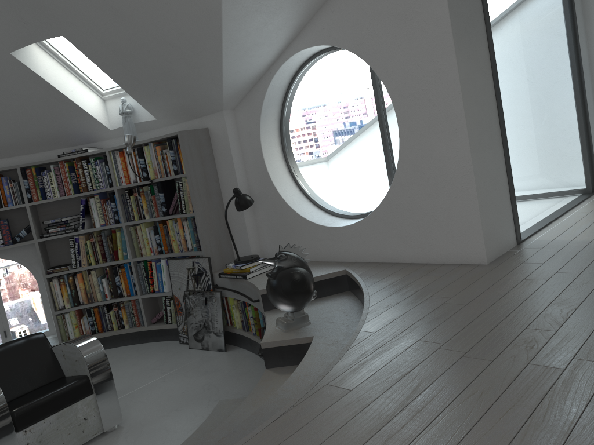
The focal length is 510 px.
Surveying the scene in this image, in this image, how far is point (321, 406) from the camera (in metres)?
1.96

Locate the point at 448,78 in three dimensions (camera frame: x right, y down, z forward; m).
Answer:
(0.99, -0.84, 3.35)

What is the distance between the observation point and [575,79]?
16.8 feet

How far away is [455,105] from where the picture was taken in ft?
11.0

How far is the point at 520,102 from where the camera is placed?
25.3 meters

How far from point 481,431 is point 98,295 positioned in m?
4.62

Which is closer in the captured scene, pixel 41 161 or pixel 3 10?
pixel 3 10

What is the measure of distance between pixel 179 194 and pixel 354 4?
93.6 inches

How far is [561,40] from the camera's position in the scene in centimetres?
2423

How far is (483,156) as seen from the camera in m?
3.49

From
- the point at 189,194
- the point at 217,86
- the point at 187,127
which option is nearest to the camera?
the point at 217,86

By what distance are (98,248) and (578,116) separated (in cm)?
509

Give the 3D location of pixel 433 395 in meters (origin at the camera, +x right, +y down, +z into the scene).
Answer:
(0.50, 0.69, 1.88)

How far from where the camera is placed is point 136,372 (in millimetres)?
4604

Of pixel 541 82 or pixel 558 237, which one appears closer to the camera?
pixel 558 237

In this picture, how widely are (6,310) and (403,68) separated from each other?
29.3m

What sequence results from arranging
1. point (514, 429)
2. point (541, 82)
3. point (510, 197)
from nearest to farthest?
point (514, 429)
point (510, 197)
point (541, 82)

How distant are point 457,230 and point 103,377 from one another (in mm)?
2631

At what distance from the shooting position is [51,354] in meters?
3.74

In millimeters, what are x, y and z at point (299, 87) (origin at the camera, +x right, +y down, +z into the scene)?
(172, -7899, 33840)

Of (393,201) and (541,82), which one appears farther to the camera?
(541,82)

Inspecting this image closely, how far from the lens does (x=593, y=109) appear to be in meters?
5.41

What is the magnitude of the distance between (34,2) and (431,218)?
3.28m
